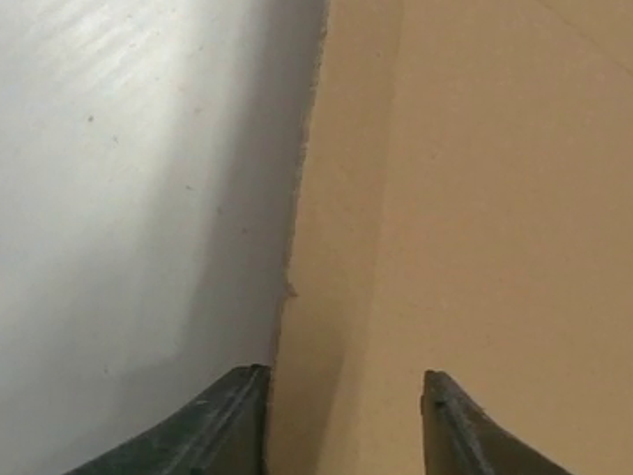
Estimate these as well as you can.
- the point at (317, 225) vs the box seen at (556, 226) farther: The box seen at (556, 226).
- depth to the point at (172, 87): 160 mm.
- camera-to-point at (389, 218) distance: 197 mm.
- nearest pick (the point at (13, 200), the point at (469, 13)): The point at (13, 200).
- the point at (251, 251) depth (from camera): 171 mm.
